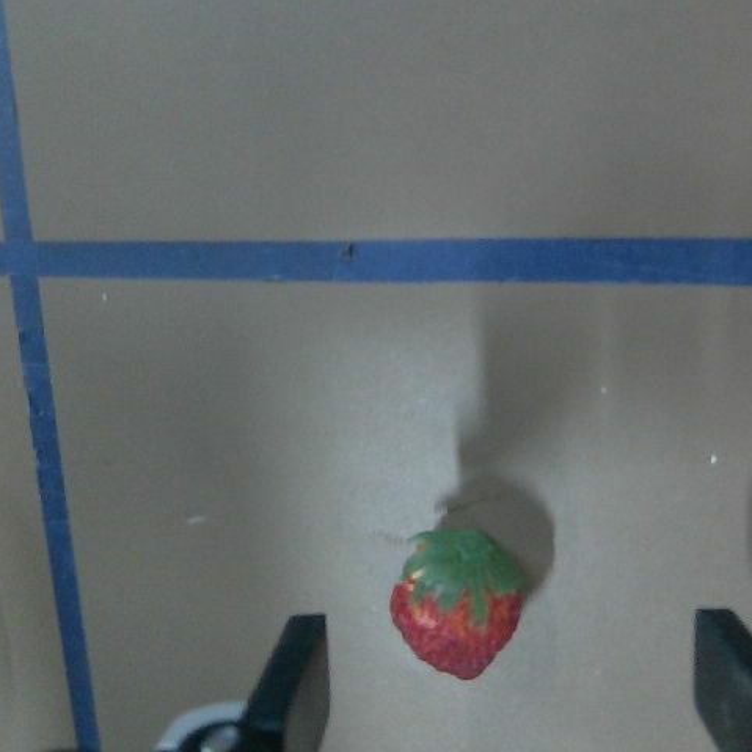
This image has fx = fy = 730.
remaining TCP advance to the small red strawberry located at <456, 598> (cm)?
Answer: Approx. 0.7 centimeters.
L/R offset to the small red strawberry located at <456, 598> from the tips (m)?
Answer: My estimate is 0.011 meters left.
